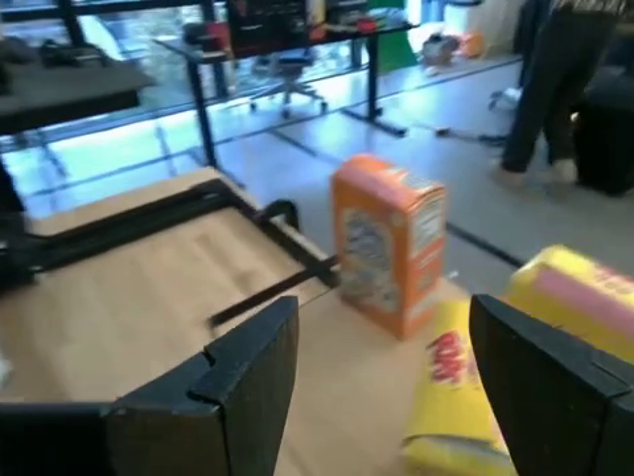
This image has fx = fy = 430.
Tell me which of the spot at x=431, y=110 and the spot at x=429, y=242 is more distant from the lens.
Options: the spot at x=429, y=242 | the spot at x=431, y=110
the spot at x=431, y=110

Quick one: depth of the spot at x=132, y=23?
Options: 3.4 m | 1.6 m | 7.4 m
3.4 m

From where this photo was taken, how far away is the spot at x=312, y=208?
Options: 3.7 m | 2.5 m | 5.5 m | 1.7 m
2.5 m

